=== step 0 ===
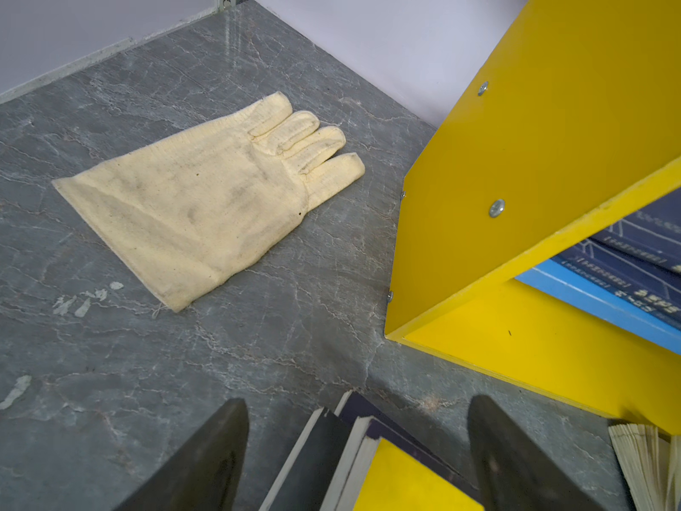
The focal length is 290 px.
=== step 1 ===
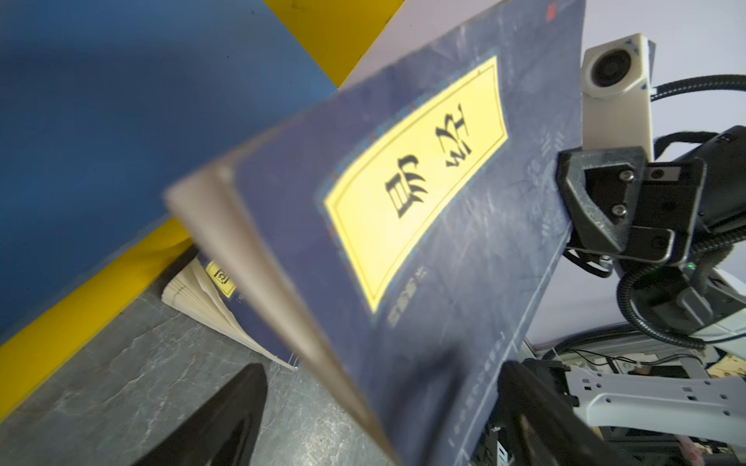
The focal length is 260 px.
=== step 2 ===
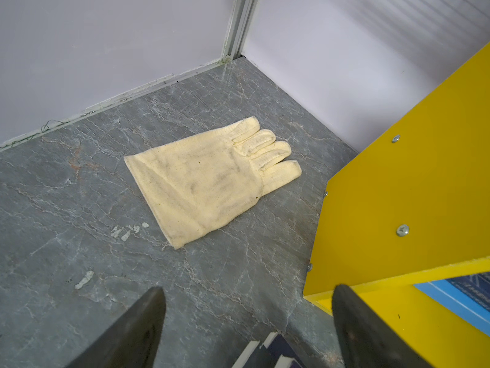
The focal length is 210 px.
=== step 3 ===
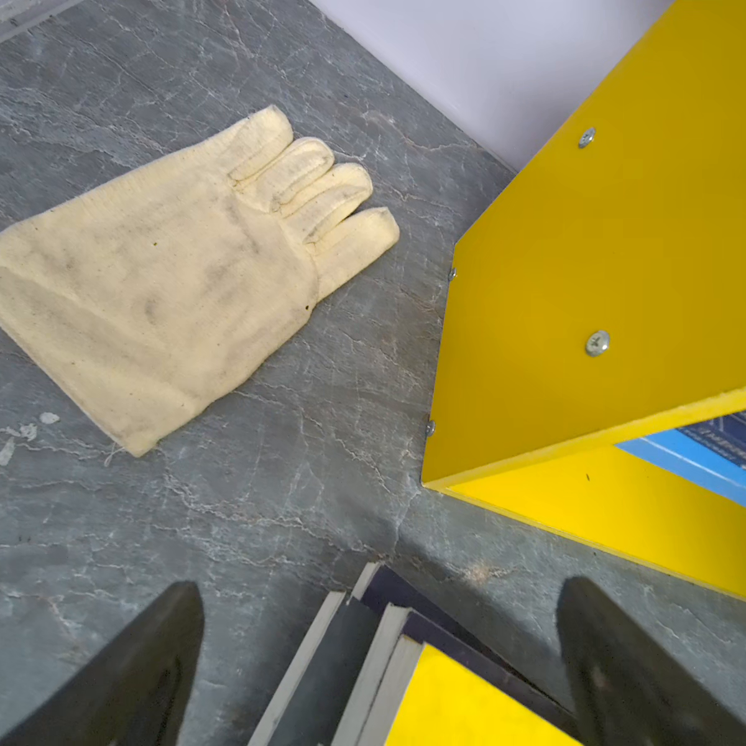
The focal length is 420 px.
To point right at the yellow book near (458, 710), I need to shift 1.4 in to the right and 3.9 in down.
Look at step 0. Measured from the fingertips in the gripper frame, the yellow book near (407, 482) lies 1.1 in to the right, 2.9 in down and 0.7 in forward.
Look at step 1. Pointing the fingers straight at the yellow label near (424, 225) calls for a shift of 0.6 in to the right and 2.2 in up.
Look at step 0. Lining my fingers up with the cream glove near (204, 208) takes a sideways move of 4.8 in to the left.
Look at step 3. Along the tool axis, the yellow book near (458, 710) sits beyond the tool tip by 1.2 in.
